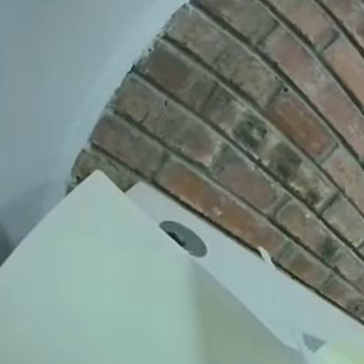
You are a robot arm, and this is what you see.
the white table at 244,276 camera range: 338 millimetres
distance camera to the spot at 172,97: 389 millimetres
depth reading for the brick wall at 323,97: 355 millimetres
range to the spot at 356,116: 350 millimetres
